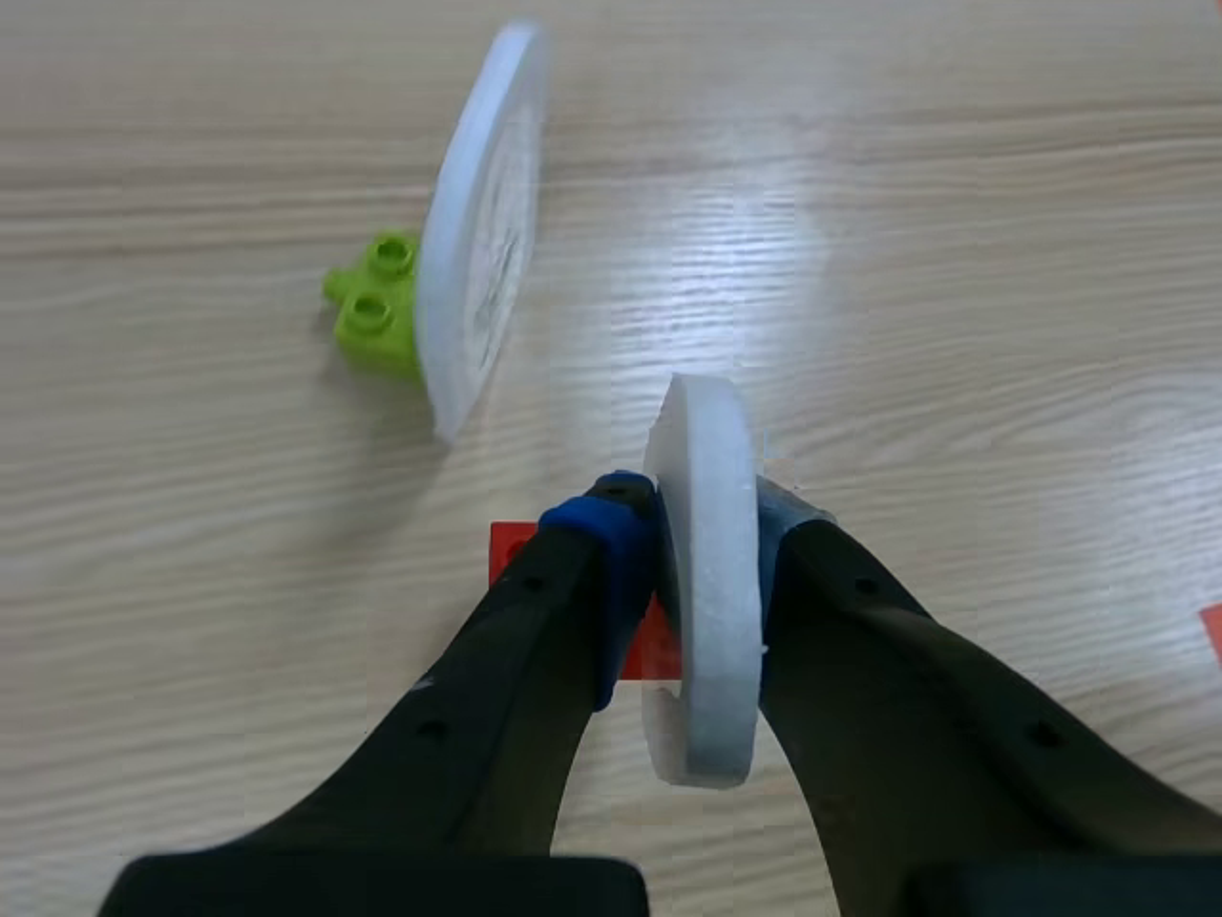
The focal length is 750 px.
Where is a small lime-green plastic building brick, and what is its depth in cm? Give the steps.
Position in the image: (375, 291)
Edge pixels: (370, 247), (371, 367)
Size in pixels = sqrt((371 - 370)**2 + (367 - 247)**2) = 120 px
Real size ~ 3.1 cm
Distance from the camera = focal length * real size / size in pixels = 750 * 3.1 / 120 = 19.4 cm
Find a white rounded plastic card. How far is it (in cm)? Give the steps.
Position in the image: (697, 453)
Edge pixels: (701, 785), (705, 377)
Size in pixels = sqrt((705 - 701)**2 + (785 - 377)**2) = 408 px
Real size ~ 6.5 cm
Distance from the camera = focal length * real size / size in pixels = 750 * 6.5 / 408 = 11.9 cm
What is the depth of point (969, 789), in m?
0.081
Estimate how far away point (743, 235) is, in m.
0.239
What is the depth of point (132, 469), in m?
0.192
